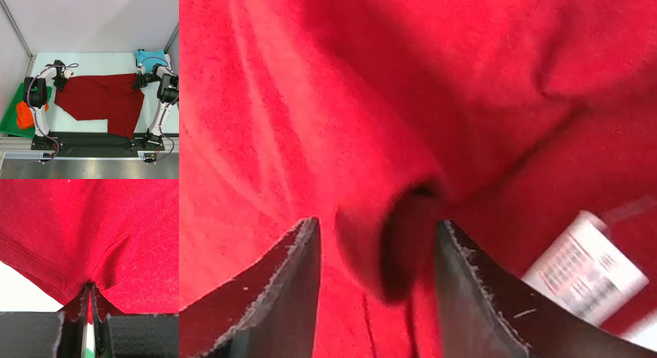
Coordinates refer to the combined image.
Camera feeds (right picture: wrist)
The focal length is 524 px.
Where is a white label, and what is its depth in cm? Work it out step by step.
Pixel: (586, 267)
Opposite edges: (554, 242), (620, 308)
Size in the image = sqrt((620 - 554)^2 + (308 - 242)^2) = 93 px
True size ≈ 2.1 cm
Depth = focal length * true size / size in the image = 524 * 2.1 / 93 = 11.8 cm
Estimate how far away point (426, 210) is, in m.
0.142
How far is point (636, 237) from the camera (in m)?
0.112
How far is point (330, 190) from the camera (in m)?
0.147
